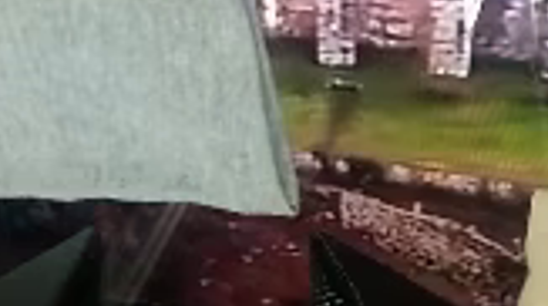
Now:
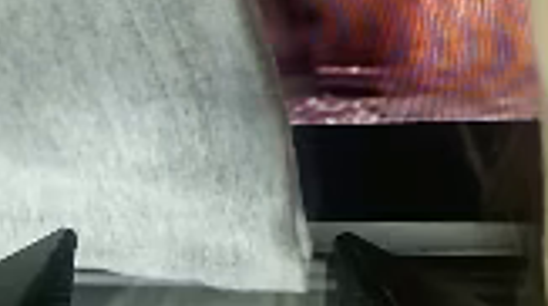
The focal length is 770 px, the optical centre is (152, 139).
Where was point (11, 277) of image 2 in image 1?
on the gripper
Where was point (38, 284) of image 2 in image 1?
on the gripper
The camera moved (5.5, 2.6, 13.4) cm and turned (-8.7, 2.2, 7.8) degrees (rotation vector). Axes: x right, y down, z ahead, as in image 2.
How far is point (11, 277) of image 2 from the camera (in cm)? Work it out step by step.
Match in image 1: it moves with the camera, so can't triangulate
Depth by eye ≈ 13.7 cm
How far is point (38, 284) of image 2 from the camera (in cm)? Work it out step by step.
Match in image 1: it moves with the camera, so can't triangulate
Depth by eye ≈ 14.1 cm
